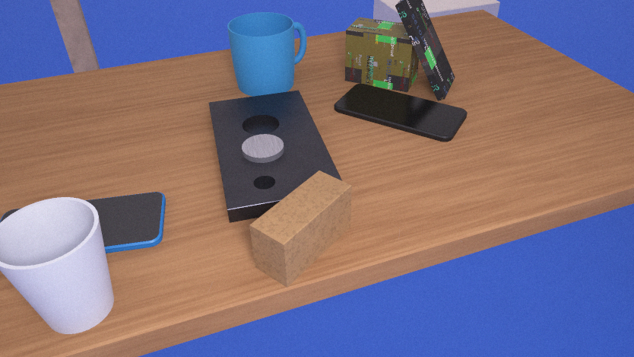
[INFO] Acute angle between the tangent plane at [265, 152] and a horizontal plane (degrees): 0
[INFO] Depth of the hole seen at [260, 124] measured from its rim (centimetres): 0.9
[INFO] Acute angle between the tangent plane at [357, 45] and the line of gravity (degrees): 0
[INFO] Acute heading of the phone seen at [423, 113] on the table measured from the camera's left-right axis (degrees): 30
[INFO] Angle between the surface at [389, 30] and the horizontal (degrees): 0
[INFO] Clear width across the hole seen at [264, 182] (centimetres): 2.2
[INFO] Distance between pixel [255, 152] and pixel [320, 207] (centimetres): 14.3
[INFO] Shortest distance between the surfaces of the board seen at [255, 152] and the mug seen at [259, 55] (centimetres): 2.1
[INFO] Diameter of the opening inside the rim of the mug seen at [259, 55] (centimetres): 8.4
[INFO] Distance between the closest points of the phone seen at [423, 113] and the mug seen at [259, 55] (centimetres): 7.8
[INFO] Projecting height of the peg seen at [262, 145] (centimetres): 0.7
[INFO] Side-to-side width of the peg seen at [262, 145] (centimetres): 4.6
